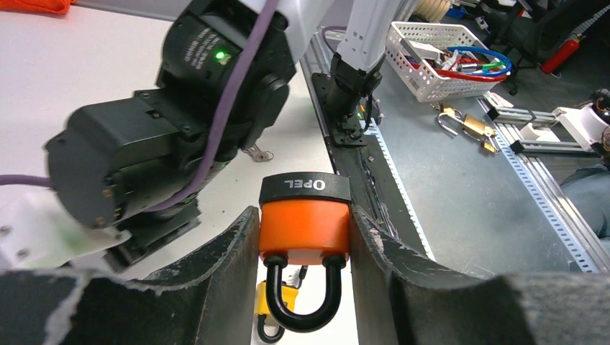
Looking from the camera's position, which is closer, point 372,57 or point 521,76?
point 372,57

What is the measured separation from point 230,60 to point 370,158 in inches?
16.65

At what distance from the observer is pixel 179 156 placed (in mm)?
200

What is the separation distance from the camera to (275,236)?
0.138 m

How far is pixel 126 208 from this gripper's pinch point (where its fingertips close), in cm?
10.8

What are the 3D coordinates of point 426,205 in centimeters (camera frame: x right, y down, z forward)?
(21.1, 5.8, 56.1)

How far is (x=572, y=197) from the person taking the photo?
2.540 feet

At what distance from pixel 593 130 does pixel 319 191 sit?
1048mm

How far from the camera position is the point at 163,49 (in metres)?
0.203

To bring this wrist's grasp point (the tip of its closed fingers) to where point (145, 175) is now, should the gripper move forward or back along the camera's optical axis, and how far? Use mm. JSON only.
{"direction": "forward", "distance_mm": 35}

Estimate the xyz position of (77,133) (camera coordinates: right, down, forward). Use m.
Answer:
(-0.124, -0.022, 0.164)

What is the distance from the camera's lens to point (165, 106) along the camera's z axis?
0.204 m

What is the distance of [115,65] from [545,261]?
84.8 cm

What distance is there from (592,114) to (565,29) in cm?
252.6

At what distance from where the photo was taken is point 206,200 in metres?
0.433

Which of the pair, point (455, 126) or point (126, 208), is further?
point (455, 126)

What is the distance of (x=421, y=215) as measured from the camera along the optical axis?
1.781ft

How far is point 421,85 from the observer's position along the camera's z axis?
2.391ft

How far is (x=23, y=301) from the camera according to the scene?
32 mm

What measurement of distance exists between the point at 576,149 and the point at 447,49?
0.443m

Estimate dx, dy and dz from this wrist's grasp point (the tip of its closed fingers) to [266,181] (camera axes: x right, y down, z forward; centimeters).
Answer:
(-2.0, -1.5, 0.7)

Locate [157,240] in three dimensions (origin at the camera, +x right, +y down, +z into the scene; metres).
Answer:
(-0.142, 0.062, 0.287)

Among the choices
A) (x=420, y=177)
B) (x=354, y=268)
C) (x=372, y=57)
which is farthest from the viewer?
(x=420, y=177)

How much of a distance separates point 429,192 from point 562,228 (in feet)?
1.083

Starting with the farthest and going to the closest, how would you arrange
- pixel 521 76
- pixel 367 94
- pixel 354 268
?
pixel 521 76 → pixel 367 94 → pixel 354 268

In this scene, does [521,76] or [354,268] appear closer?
[354,268]

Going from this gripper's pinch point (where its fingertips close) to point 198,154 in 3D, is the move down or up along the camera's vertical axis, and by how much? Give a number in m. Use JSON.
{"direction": "up", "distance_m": 0.032}
